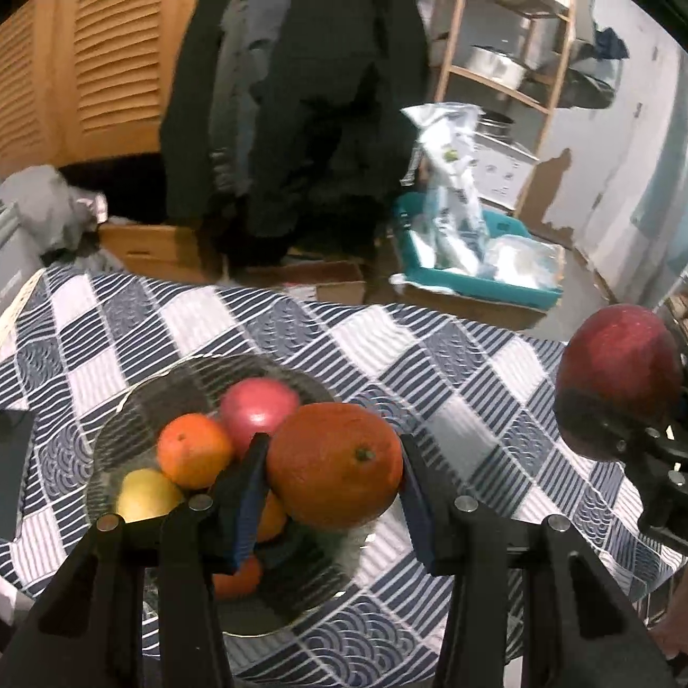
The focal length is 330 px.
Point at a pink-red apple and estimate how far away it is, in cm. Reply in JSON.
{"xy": [256, 405], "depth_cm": 24.6}
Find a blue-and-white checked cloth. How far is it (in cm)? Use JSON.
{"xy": [387, 339], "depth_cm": 36.0}
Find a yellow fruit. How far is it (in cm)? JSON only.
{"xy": [147, 495], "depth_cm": 20.4}
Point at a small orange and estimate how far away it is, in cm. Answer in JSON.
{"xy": [192, 450], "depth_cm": 23.3}
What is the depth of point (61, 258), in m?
0.556
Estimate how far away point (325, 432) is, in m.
0.094
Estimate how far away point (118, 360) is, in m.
0.316
